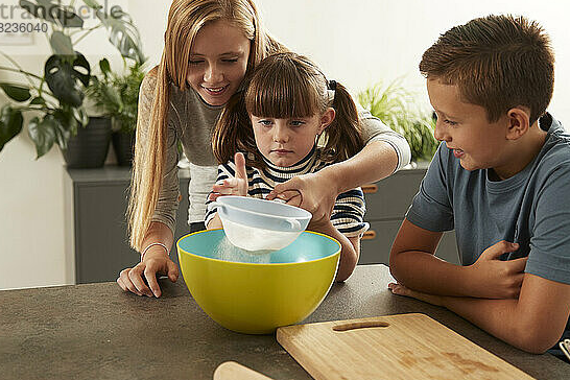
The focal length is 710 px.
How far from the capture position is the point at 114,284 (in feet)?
4.61

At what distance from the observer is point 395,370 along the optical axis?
0.97m

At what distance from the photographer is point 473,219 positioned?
4.52 ft

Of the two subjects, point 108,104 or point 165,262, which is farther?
point 108,104

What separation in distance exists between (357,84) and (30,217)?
6.02 ft

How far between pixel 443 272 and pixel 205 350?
1.56 feet

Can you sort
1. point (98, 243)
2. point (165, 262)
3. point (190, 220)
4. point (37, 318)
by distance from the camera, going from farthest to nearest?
1. point (98, 243)
2. point (190, 220)
3. point (165, 262)
4. point (37, 318)

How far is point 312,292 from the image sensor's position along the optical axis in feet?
3.66

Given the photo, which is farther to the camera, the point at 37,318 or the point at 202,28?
the point at 202,28

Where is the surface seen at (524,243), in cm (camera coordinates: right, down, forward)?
(43, 10, 126)

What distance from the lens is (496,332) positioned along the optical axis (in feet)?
3.79

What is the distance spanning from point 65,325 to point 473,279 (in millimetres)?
698

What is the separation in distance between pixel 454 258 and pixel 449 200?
2.31m

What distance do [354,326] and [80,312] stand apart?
475 millimetres

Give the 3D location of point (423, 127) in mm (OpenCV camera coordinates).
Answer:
(712, -320, 3644)

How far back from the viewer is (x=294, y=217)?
110cm

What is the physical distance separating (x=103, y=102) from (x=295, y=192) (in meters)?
2.27

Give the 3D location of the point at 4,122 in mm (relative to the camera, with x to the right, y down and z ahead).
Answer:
(-1264, -304, 3188)

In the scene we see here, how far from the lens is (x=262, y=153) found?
5.14 feet

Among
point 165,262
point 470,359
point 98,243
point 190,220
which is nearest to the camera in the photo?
point 470,359

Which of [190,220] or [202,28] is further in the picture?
[190,220]

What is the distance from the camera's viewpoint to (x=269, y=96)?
148 cm

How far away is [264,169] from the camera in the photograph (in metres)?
1.61
